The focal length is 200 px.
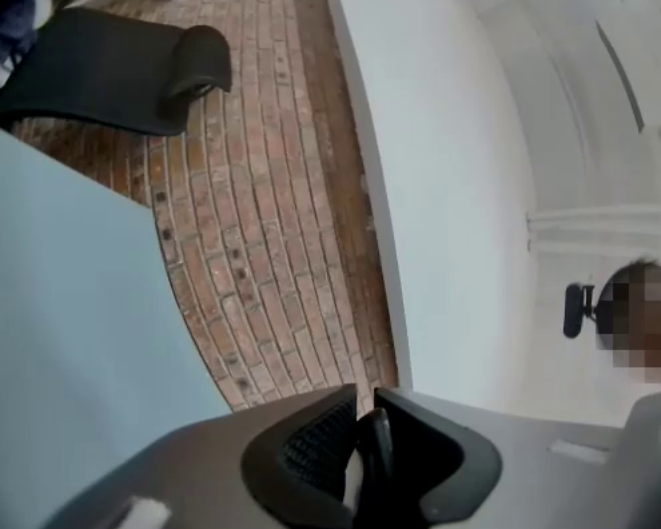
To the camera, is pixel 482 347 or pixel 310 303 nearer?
pixel 310 303

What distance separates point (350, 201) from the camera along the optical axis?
0.710 metres

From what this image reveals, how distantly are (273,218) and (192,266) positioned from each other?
0.270 metres

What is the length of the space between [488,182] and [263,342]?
1.237m

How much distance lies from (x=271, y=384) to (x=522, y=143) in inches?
85.98

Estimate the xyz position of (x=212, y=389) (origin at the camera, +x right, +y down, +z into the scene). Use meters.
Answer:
(-0.379, 0.371, 0.527)

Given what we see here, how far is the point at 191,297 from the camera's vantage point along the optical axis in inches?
21.17

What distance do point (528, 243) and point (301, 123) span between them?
1.633 m

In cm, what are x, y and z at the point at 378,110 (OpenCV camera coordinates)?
(13.8, -50.9, 57.6)

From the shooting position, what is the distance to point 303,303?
664mm

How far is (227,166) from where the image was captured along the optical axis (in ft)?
1.837

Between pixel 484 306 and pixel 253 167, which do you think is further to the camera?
pixel 484 306

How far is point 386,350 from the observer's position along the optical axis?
2.638ft

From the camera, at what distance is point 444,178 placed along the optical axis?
0.692 m

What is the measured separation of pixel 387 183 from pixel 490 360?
123.5cm

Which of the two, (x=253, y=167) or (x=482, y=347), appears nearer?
(x=253, y=167)

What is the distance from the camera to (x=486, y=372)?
93.9 cm

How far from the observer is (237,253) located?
0.584 metres

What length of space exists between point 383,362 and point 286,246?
634 mm

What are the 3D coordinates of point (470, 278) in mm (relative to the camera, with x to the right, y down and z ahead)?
(636, 51, 788)

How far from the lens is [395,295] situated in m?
0.679

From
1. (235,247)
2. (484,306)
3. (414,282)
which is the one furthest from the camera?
(484,306)

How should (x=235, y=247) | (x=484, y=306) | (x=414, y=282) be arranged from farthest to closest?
1. (x=484, y=306)
2. (x=414, y=282)
3. (x=235, y=247)
